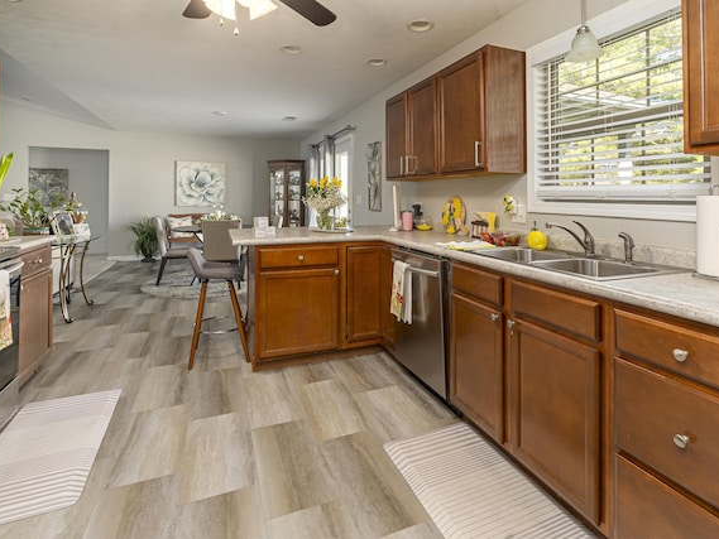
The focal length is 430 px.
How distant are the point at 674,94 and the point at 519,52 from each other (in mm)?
1057

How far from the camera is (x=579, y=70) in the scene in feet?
7.66

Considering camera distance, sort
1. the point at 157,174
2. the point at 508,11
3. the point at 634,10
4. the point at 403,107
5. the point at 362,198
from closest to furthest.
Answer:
the point at 634,10
the point at 508,11
the point at 403,107
the point at 362,198
the point at 157,174

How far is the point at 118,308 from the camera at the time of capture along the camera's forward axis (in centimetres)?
485

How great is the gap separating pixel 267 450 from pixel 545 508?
4.04 feet

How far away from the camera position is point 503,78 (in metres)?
2.59

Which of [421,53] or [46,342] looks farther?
[421,53]

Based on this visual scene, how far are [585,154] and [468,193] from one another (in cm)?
109

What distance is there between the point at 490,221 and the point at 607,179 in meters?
0.88

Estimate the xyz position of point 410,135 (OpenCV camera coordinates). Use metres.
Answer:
(0.40, -1.05, 3.37)

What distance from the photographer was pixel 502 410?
189cm

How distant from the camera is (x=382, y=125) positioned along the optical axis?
4795 millimetres

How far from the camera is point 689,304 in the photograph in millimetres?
1097

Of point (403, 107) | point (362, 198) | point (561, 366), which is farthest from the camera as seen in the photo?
point (362, 198)

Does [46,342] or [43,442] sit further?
[46,342]

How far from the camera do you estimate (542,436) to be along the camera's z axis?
64.5 inches

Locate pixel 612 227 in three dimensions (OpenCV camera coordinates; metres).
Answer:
(1.28, -0.21, 2.13)

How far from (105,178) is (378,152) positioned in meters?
7.39

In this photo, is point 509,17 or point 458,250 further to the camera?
point 509,17

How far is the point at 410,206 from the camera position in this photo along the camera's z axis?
4.27 meters

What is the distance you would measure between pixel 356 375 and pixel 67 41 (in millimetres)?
3518

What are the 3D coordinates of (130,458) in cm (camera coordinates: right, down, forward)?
(-103, 86, 198)

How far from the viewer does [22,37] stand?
346cm
